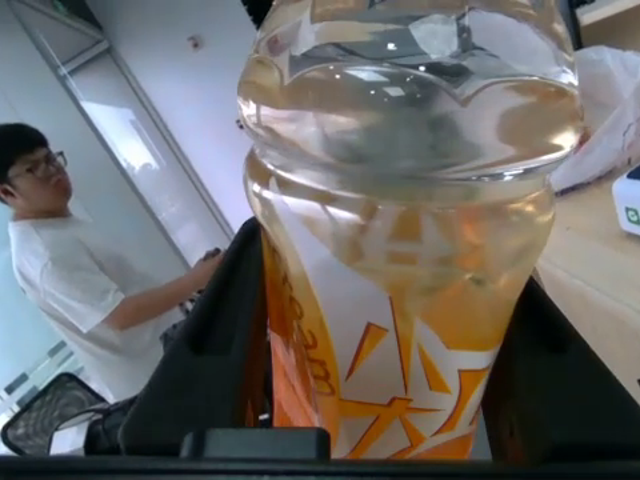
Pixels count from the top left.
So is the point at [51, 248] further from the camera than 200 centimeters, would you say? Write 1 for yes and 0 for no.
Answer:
0
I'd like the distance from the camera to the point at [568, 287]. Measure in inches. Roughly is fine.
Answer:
16 inches.
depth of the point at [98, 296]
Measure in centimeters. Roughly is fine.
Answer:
113 centimeters.
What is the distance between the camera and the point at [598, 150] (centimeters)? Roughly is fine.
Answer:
54 centimeters.
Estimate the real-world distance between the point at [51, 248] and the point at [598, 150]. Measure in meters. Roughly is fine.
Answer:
1.18 meters.
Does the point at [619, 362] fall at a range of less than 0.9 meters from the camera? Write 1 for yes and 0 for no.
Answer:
1
